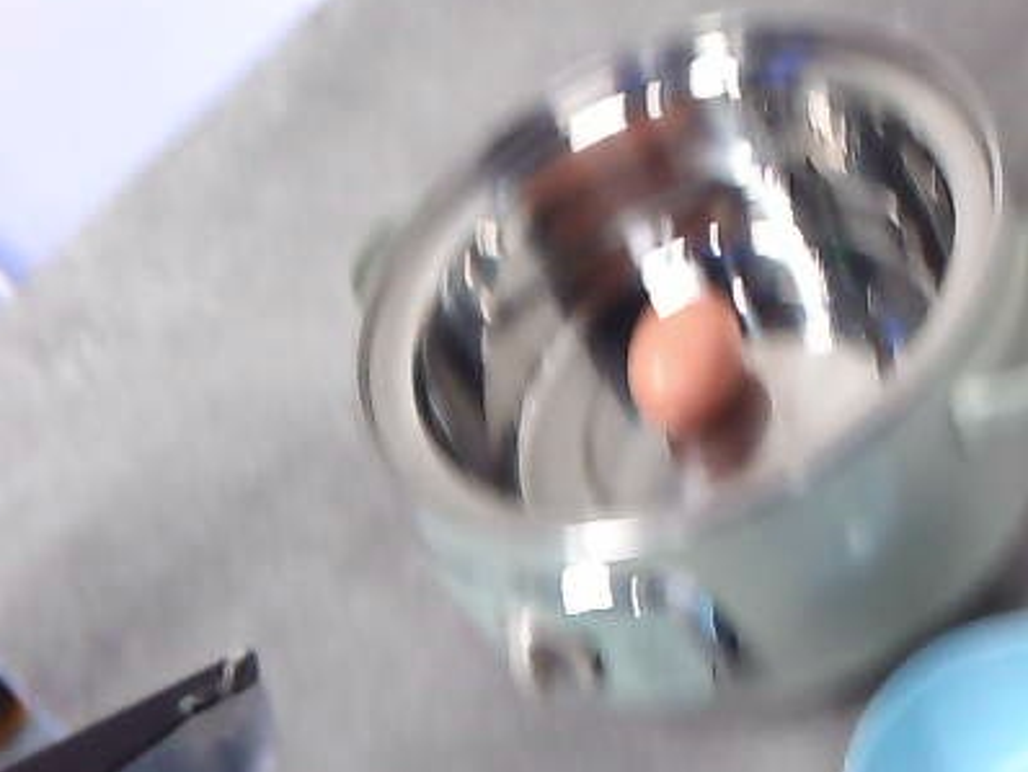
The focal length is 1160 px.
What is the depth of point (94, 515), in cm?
64.6
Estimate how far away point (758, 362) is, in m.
0.505
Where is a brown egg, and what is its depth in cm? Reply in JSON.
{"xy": [685, 352], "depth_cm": 43.9}
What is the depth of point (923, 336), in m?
0.342
